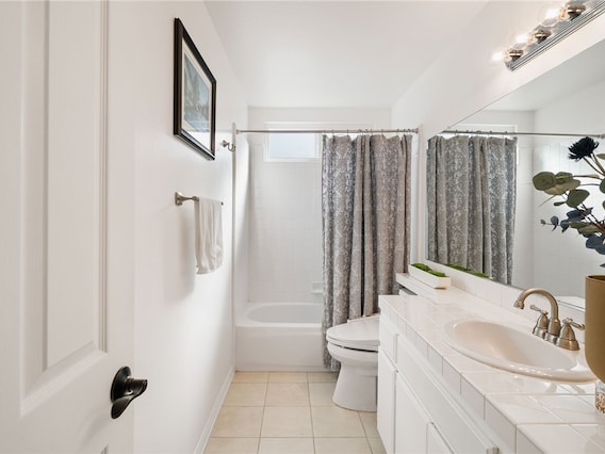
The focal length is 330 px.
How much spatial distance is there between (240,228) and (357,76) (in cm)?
165

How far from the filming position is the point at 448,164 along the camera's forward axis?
221cm

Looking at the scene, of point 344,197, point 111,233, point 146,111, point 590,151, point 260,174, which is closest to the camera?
point 111,233

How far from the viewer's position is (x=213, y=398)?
207cm

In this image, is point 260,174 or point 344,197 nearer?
point 344,197

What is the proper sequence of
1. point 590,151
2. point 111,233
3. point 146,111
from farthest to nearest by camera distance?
point 146,111, point 590,151, point 111,233

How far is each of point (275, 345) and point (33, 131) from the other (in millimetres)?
2598

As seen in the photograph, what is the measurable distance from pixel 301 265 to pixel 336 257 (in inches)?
36.5

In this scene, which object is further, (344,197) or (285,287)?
(285,287)

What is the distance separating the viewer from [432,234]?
2.42 m

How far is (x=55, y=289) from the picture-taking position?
475 millimetres

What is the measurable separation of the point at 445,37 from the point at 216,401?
9.13ft

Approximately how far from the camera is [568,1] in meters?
1.27

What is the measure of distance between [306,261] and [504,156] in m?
2.23

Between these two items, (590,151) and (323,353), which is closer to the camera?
(590,151)

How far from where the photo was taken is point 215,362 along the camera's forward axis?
2.14 m

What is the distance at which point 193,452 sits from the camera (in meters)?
1.65

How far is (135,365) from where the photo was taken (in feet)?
3.47

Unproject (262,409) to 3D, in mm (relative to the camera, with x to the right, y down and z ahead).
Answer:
(-271, 1236, 2219)

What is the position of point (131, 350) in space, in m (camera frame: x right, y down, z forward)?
(-0.37, 0.27, 0.71)

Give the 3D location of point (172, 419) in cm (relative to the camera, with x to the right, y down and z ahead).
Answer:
(-55, 81, 137)

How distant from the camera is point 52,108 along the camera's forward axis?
1.52ft

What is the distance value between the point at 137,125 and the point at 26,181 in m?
0.70
